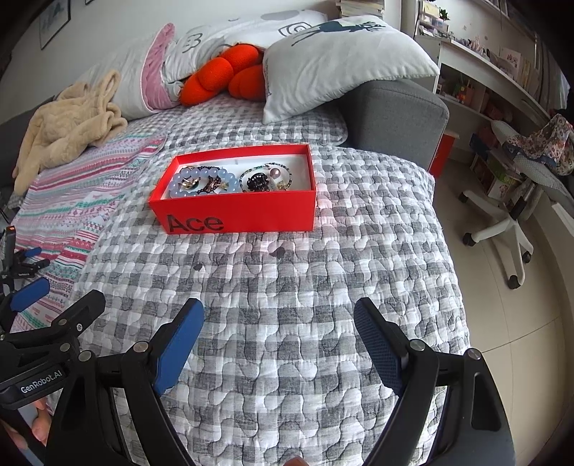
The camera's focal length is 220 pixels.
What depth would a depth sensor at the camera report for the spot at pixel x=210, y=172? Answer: 23.9 cm
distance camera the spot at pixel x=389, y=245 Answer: 22.7 cm
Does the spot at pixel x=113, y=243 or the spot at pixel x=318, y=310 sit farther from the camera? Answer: the spot at pixel x=113, y=243
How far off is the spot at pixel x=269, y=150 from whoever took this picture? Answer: 25.8 cm
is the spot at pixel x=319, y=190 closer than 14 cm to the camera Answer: no
